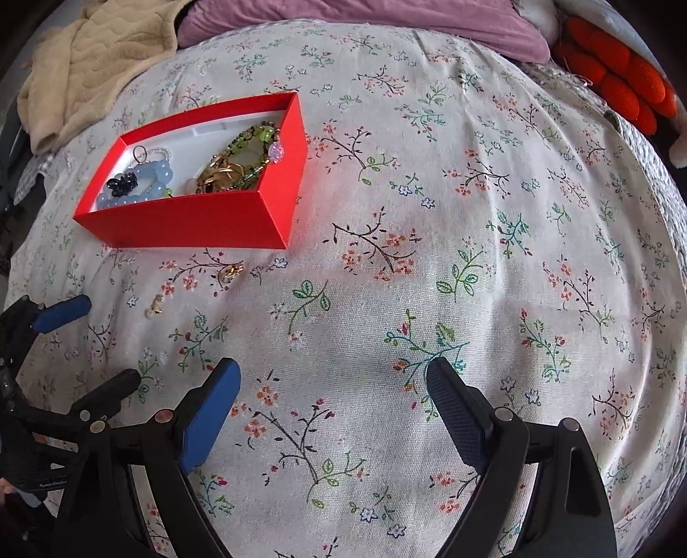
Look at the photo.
Find out if the bedspread at <493, 223> is farther than 20 centimeters from the camera
no
is the spot at pixel <245, 228> more distant from the lens than the spot at pixel <469, 422>
yes
7 centimeters — is the spot at pixel <144, 154> closer than that to the camera?
no
Is the spot at pixel <266, 378> located more distant from the camera compared to the spot at pixel <448, 104>?
no
does the spot at pixel <475, 83> sit further than 45 centimeters away from the lens
no
